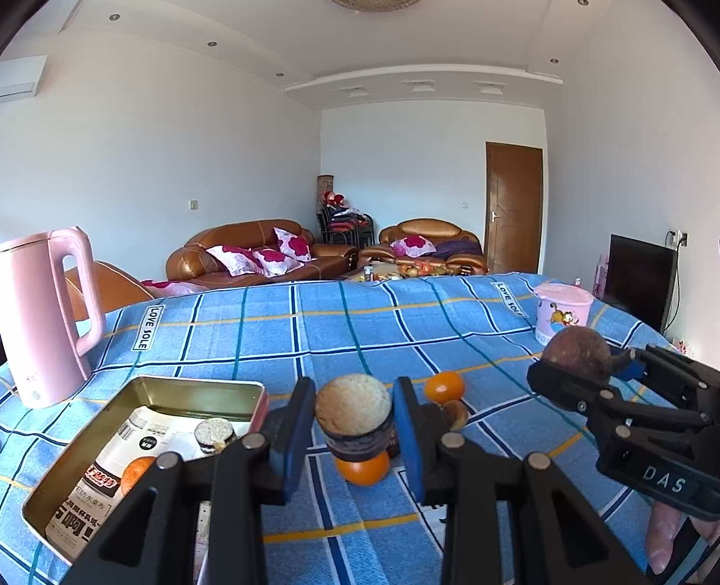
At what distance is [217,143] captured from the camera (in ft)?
8.26

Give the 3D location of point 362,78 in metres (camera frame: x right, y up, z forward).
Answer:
(0.055, 2.852, 3.118)

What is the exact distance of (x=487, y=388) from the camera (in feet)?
0.95

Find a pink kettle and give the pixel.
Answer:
[42,315]

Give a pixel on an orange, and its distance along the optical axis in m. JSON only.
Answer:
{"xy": [362, 469], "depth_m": 0.168}

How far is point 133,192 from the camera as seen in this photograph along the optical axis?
174.9 centimetres

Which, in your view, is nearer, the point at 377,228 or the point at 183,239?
the point at 183,239

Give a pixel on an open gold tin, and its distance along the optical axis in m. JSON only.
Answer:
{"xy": [195, 387], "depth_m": 0.224}

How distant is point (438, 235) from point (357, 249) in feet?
3.63

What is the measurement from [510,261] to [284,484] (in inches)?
178.40

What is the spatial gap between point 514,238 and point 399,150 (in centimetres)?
215.6

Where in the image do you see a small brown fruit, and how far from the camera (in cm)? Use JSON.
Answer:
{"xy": [456, 414], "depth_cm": 22.4}

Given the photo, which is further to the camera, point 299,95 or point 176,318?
point 299,95

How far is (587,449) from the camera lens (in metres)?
0.17

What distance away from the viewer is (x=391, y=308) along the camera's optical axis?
450 mm

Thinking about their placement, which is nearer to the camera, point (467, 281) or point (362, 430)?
point (362, 430)

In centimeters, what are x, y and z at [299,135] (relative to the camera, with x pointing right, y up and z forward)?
(-88.4, 235.7, 384.4)

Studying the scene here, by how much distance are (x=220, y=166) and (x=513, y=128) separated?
156.85 inches

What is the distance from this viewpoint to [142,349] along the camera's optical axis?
326mm

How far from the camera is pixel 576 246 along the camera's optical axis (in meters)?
2.83

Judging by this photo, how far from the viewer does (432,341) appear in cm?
39.7
